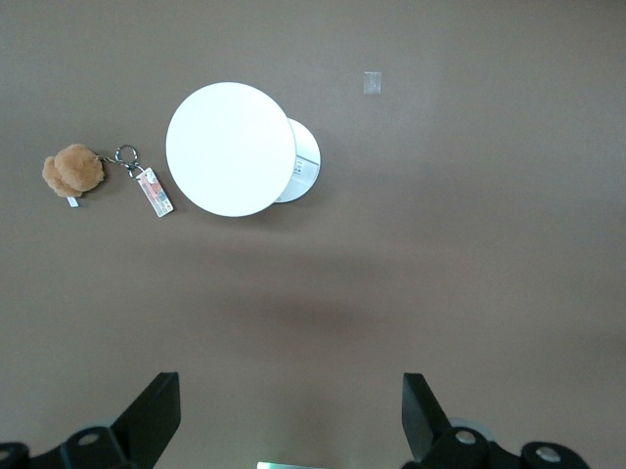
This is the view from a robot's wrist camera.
Question: is the camera less than 20 inches away from the point at (309, 428)
Answer: nope

Question: I wonder if the point at (224, 417) is further away from the camera than the point at (507, 89).
Answer: yep

Question: Checking: how far is the point at (86, 230) from the point at (246, 251), in inches? No need to be exact. Digits only.
Answer: 10

Question: Tell me how far it is between the point at (224, 417) and the point at (507, 89). Give it in inches. No need to be exact. Digits only.
Answer: 27

